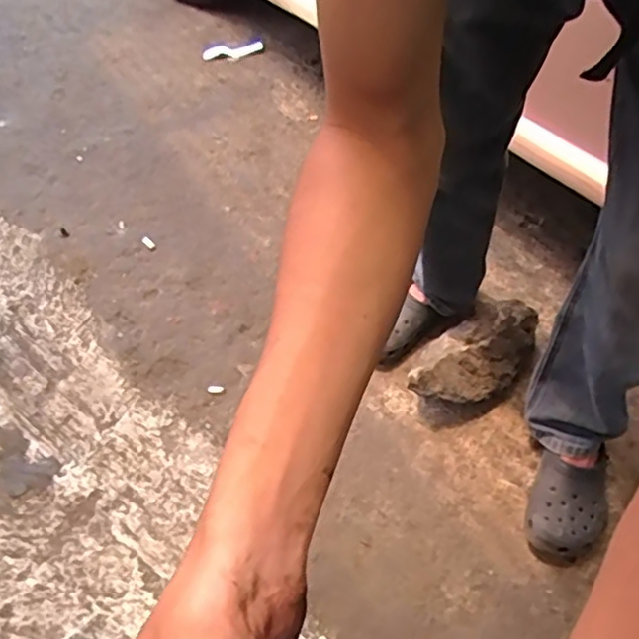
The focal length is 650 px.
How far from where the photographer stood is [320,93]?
5.097ft

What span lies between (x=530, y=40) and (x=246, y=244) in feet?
2.346

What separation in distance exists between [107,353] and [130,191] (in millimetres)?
409

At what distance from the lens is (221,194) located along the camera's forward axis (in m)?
1.381

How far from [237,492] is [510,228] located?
114.0cm

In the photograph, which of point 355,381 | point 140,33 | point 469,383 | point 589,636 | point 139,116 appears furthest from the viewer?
point 140,33

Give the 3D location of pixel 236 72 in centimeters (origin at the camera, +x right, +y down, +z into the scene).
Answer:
(-20.9, -62.4, 164.6)

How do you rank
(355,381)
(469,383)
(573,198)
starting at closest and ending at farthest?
1. (355,381)
2. (469,383)
3. (573,198)

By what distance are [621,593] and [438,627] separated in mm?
764

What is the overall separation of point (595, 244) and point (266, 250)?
28.47 inches

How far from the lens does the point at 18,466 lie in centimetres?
105.8

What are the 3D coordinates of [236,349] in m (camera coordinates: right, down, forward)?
(-0.145, 0.053, 1.143)

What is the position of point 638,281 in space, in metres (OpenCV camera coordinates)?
(0.304, -0.036, 0.620)

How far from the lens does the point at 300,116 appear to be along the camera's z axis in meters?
1.505

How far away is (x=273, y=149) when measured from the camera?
1.461m

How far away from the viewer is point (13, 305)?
1.247 metres

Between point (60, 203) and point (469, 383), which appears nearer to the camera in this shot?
point (469, 383)

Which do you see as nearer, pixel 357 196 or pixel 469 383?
pixel 357 196

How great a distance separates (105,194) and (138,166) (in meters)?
0.099

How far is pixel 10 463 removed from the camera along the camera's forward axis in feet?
3.484

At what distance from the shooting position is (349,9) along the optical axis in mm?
296

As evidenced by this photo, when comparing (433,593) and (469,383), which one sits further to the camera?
(469,383)

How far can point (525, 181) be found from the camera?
4.485 feet
